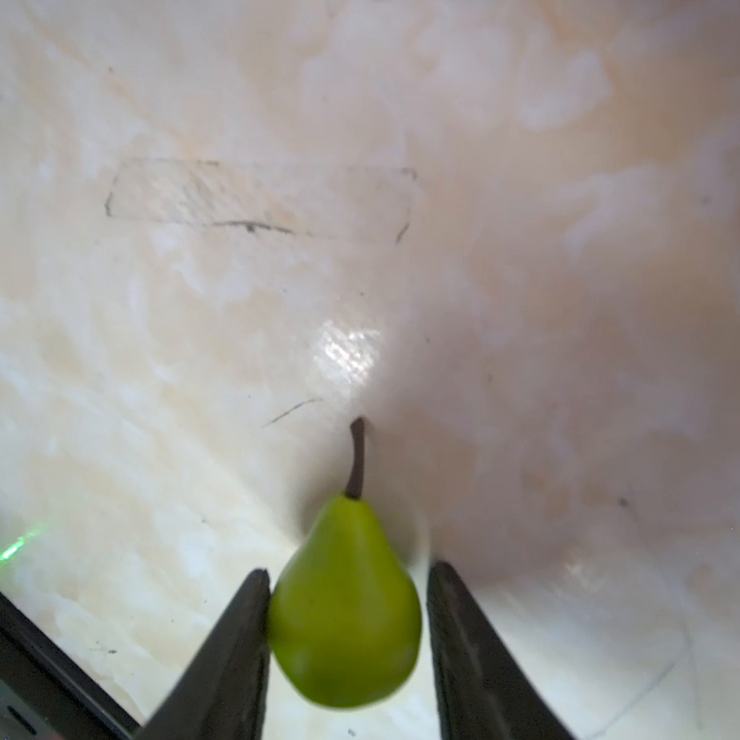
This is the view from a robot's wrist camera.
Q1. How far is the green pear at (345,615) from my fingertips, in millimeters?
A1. Roughly 22 mm.

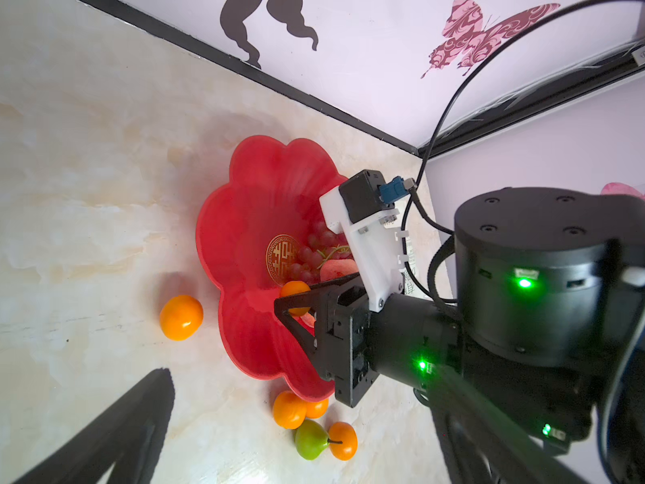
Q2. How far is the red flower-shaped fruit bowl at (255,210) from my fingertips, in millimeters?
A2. Roughly 226 mm.

